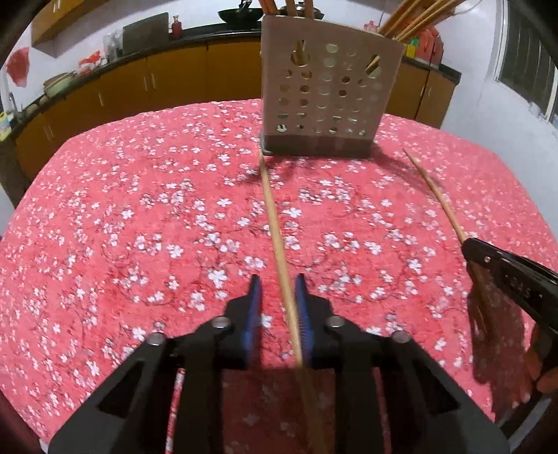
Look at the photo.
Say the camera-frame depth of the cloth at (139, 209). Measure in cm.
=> about 16.3 cm
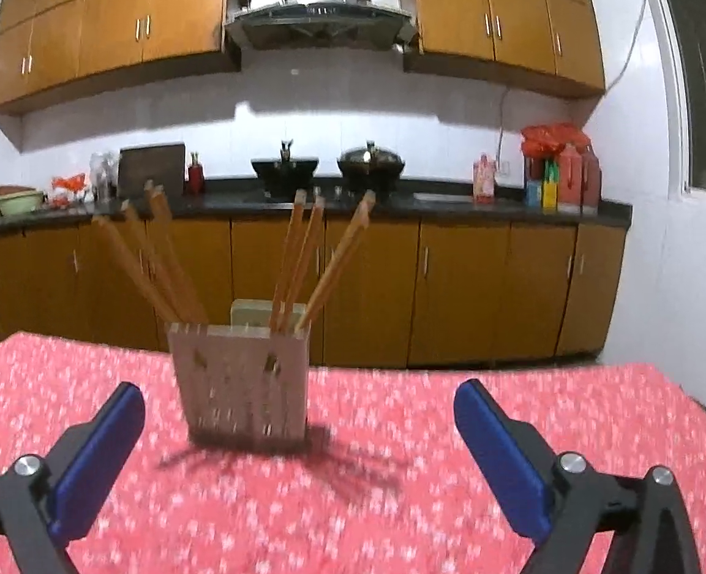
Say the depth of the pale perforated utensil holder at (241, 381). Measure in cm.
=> about 33.2 cm
